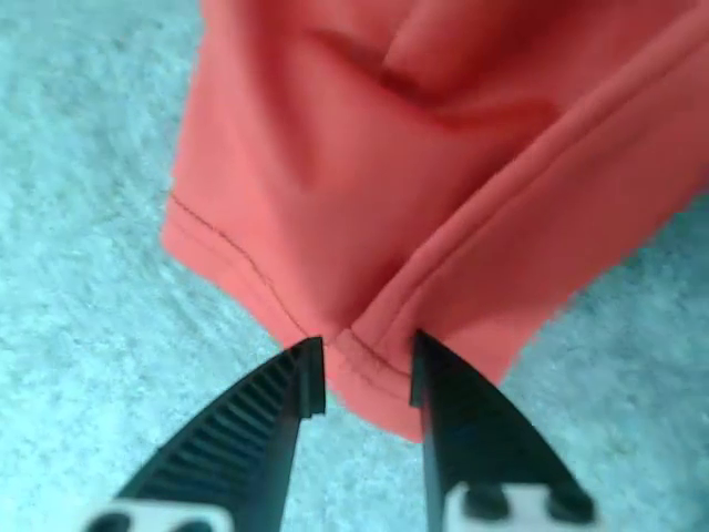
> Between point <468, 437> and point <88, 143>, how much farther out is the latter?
around 0.084 m
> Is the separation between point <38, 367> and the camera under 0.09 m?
no
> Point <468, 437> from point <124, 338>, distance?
around 0.149 m
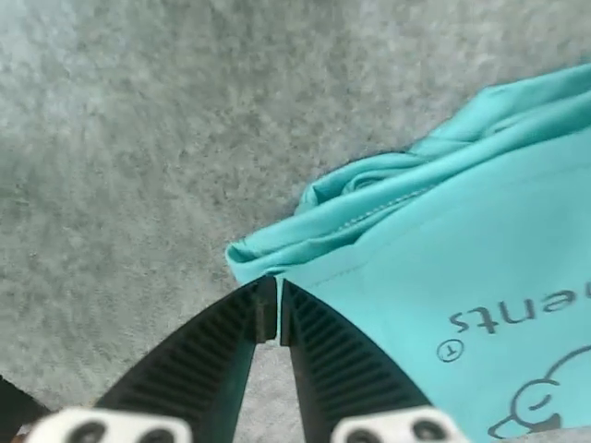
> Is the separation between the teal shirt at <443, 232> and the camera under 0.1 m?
no
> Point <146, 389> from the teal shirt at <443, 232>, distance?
around 0.106 m
